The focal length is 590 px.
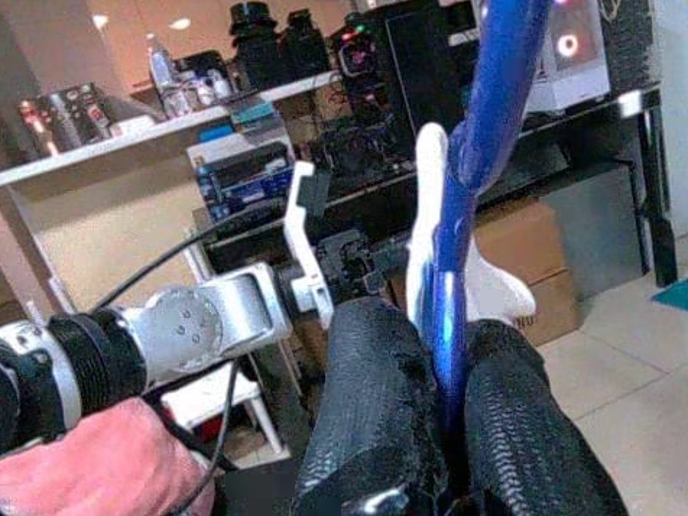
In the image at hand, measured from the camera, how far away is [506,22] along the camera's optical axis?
0.065 meters

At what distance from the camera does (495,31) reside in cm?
6.7

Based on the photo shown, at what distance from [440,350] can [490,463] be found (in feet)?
0.075

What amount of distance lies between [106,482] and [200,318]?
56.9 centimetres

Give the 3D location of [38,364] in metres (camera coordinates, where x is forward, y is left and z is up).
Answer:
(0.336, 0.171, -0.061)

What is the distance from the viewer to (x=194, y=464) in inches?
37.65

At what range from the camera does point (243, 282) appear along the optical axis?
43.8 cm

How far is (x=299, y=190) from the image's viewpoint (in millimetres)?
444

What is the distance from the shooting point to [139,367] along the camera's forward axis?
1.244 ft

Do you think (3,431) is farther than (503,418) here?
Yes

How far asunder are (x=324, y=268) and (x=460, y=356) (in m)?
0.360

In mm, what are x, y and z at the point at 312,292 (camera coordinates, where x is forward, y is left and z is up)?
(434, 23, -26)

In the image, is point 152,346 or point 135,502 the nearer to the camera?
point 152,346

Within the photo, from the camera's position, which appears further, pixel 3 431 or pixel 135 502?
pixel 135 502

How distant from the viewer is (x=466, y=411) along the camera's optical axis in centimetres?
6.9

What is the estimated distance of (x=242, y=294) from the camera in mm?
435

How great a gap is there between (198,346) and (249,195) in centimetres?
132.6
